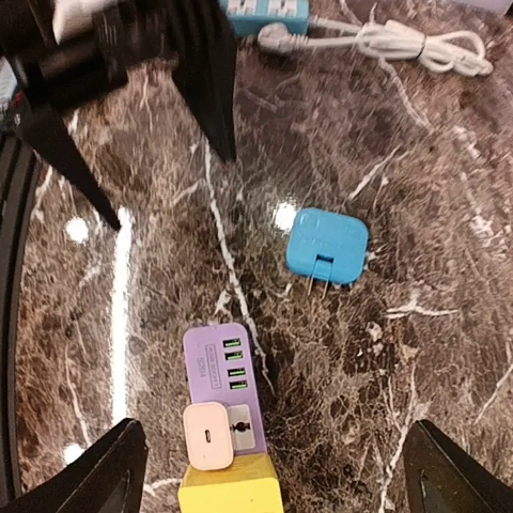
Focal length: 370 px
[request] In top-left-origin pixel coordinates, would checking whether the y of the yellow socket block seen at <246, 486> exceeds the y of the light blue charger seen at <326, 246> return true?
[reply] yes
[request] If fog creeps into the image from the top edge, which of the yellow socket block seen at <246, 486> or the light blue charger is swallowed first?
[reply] the light blue charger
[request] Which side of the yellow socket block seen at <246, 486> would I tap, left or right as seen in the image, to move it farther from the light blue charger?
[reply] right
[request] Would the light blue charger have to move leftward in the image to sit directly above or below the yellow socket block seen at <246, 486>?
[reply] yes
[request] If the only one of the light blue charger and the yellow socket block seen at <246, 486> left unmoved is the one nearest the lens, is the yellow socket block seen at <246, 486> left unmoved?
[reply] yes
